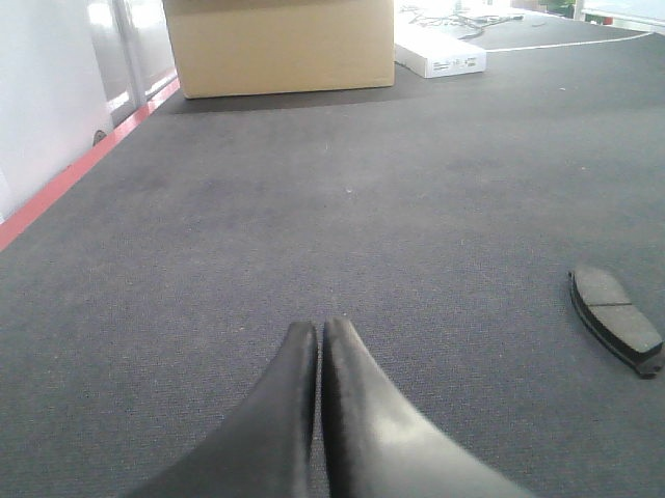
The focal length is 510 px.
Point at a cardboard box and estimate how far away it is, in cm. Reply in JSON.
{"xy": [236, 47], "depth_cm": 107.0}
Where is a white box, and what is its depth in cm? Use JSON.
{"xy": [430, 52], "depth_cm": 116.4}
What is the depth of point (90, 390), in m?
0.344
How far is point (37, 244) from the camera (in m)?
0.541
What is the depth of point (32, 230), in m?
0.572
